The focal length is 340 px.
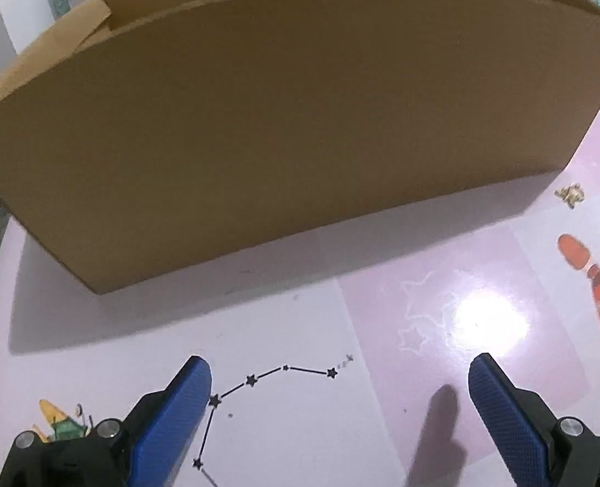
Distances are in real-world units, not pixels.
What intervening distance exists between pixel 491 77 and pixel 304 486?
0.553 feet

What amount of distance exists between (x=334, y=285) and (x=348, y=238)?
26 millimetres

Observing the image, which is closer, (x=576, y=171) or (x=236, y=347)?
(x=236, y=347)

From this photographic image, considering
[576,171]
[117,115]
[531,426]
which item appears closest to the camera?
[531,426]

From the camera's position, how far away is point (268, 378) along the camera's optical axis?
0.412ft

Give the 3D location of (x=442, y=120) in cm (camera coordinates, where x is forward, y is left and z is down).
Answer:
(11.9, -5.5, -5.0)

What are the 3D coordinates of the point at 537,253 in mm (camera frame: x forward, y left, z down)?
(142, -119, 3)

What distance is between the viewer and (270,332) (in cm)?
13.6

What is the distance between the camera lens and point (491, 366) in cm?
9.0

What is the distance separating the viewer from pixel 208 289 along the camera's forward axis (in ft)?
0.494

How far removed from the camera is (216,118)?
0.321 feet

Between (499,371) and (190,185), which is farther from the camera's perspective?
(190,185)

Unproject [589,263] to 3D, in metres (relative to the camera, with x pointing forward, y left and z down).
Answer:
(0.134, -0.155, 0.008)

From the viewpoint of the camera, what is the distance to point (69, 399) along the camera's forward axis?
0.410 ft

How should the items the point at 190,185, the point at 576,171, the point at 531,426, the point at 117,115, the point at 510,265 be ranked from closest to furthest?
the point at 531,426 → the point at 117,115 → the point at 190,185 → the point at 510,265 → the point at 576,171

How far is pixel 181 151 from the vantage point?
104 millimetres

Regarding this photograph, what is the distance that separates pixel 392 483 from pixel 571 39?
7.50 inches

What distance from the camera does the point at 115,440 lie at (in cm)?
6.4

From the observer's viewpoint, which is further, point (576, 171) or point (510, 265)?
point (576, 171)

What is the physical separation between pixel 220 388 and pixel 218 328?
0.026 meters

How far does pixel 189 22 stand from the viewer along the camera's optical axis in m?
0.069

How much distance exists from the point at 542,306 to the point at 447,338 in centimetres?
5.3

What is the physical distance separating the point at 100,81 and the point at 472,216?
169 millimetres
